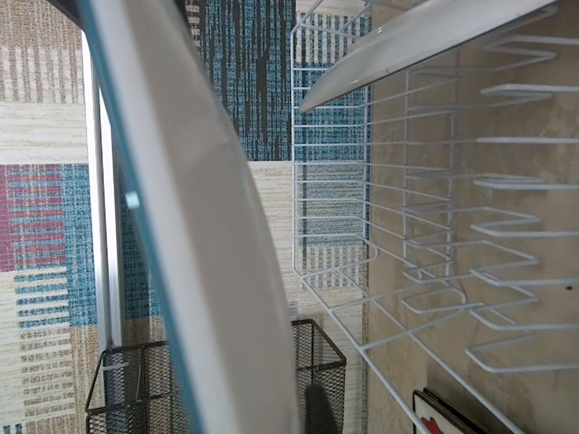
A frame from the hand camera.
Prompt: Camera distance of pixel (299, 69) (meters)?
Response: approx. 0.558m

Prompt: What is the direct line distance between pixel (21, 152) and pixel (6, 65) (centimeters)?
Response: approx. 10.5cm

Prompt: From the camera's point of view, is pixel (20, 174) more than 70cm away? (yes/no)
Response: no

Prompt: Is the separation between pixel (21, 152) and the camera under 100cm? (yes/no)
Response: yes

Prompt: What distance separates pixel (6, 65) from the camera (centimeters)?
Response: approx. 47.1cm

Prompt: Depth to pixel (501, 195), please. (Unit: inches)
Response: approx. 12.4in

